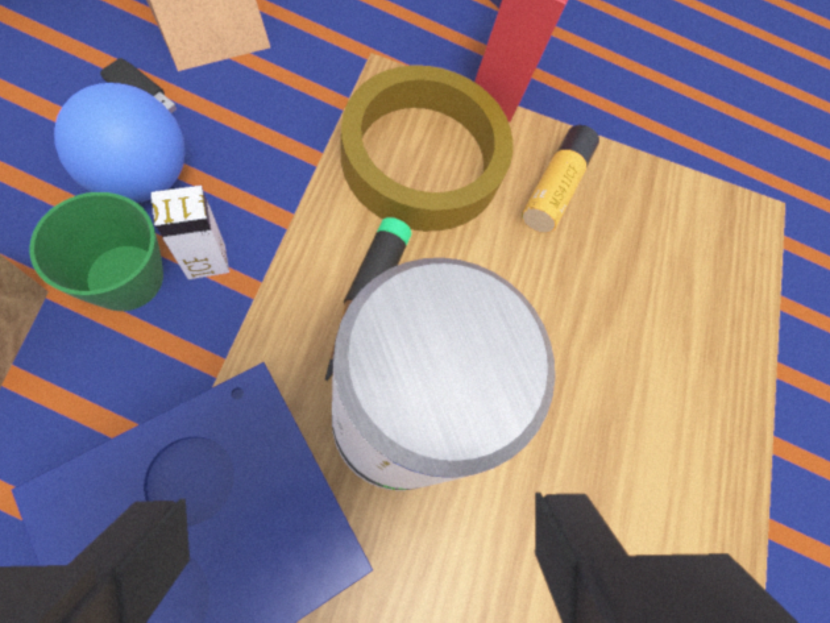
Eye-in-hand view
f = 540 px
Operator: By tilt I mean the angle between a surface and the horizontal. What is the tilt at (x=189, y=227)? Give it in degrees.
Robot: 89
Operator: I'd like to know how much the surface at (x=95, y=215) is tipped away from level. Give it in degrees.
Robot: 81
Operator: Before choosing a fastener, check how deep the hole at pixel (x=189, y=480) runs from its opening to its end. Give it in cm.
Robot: 0.5
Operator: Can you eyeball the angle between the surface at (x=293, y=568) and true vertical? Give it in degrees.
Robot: 90
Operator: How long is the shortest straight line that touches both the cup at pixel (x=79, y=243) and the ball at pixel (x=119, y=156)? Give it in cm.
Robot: 0.7
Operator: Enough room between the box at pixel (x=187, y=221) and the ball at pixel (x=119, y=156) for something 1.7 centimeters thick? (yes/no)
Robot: Yes
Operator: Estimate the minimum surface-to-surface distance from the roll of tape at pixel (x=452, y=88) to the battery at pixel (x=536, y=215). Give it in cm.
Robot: 1.8
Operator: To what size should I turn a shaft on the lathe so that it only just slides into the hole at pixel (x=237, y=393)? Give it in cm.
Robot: 0.6
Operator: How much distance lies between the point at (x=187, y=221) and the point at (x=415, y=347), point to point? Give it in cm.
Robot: 13.0
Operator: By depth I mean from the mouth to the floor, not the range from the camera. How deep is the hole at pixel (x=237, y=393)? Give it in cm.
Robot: 0.3
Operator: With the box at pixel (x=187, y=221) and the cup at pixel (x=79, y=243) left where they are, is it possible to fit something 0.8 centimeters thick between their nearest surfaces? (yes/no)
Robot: No
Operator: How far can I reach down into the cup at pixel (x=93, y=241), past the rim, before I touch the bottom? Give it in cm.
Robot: 3.8
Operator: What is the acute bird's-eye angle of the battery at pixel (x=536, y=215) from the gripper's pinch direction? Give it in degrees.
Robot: 60
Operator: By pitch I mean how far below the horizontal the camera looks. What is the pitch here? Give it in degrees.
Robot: 68
